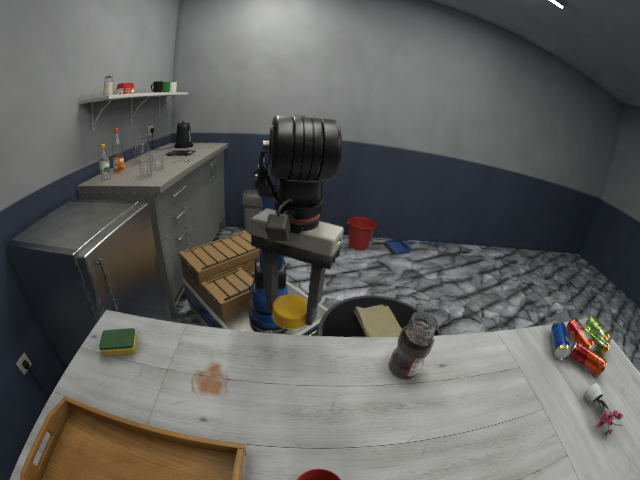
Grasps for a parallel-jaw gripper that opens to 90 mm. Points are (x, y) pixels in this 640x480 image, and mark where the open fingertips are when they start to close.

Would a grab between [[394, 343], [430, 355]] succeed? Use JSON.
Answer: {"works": false, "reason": "misses"}

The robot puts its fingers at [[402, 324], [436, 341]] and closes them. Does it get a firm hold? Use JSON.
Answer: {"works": true}

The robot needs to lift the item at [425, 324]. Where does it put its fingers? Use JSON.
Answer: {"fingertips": [[402, 325], [436, 339]]}

